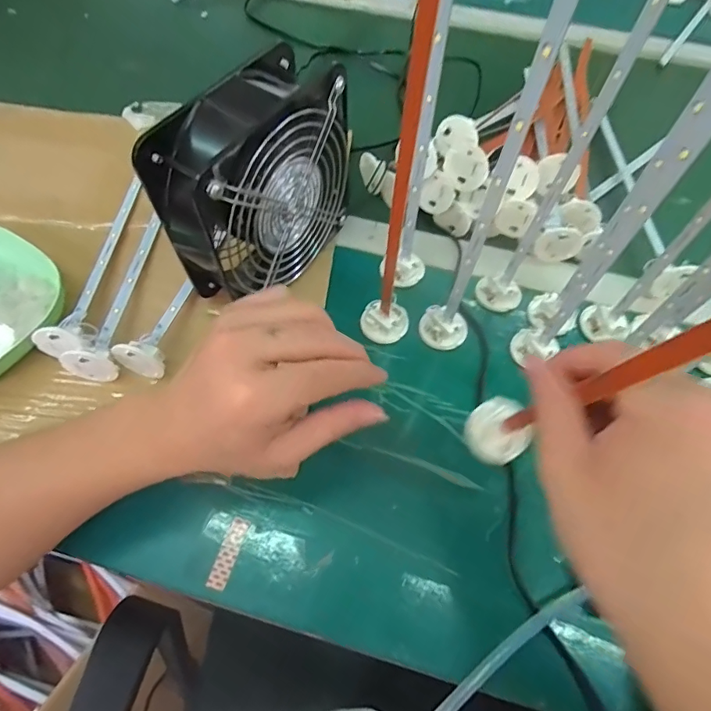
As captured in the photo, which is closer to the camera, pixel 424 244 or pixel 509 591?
pixel 509 591

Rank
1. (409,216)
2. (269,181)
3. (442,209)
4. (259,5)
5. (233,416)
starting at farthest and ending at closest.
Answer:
1. (259,5)
2. (442,209)
3. (409,216)
4. (269,181)
5. (233,416)

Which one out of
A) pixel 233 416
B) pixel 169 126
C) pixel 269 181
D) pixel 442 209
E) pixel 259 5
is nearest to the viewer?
pixel 233 416

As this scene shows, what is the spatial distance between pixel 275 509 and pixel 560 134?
47.4cm

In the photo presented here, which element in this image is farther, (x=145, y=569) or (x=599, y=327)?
(x=599, y=327)

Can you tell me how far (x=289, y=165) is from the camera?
30.7 centimetres

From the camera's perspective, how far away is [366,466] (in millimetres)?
323

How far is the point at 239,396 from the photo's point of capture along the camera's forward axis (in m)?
0.205

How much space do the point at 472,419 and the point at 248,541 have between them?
17.0 centimetres

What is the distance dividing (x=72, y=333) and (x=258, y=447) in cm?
20.7

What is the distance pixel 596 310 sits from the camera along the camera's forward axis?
380 mm

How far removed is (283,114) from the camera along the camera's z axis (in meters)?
0.281

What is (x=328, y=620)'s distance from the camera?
288mm

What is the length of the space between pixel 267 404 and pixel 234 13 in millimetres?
716

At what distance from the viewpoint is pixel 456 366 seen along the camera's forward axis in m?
0.371

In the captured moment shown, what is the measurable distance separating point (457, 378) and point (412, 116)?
0.681ft

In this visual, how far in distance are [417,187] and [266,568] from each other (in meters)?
0.284

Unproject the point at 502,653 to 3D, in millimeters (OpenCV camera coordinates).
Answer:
(88, 177, 271)

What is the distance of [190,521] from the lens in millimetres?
305

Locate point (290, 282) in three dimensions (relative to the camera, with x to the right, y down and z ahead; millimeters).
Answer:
(-56, -63, 390)

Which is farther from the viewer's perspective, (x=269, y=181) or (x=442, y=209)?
(x=442, y=209)

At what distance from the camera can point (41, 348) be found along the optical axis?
34.9 cm

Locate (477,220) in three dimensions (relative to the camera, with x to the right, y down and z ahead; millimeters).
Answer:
(113, -124, 419)
